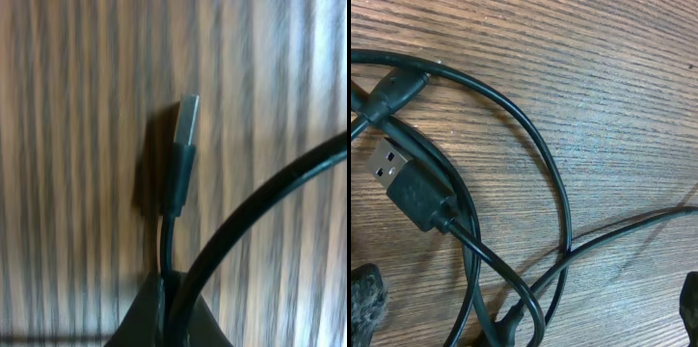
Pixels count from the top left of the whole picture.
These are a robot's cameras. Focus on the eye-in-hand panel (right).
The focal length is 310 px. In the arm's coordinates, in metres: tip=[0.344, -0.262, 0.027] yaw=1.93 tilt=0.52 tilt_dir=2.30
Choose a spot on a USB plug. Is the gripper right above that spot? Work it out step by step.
USB plug: pixel (386, 166)
Spot straight below the gripper: (488, 232)
Error right in the image ≈ -0.035 m
Error up in the image ≈ 0.034 m
Image right, in the arm's axes = (cos(yaw), sin(yaw)) = (cos(1.93), sin(1.93)) = (-0.352, 0.936)
Image up, in the arm's axes = (-sin(yaw), cos(yaw)) = (-0.936, -0.352)
Move = error right × image right + error up × image up = -0.035 × (-0.352, 0.936) + 0.034 × (-0.936, -0.352) = (-0.020, -0.045) m
Target = tip + move = (0.344, -0.262) + (-0.020, -0.045) = (0.324, -0.307) m
Distance to move = √((-0.020)² + (-0.045)²) = 0.049 m
Lined up (within 0.02 m)? 0.049 ≥ 0.02, so no
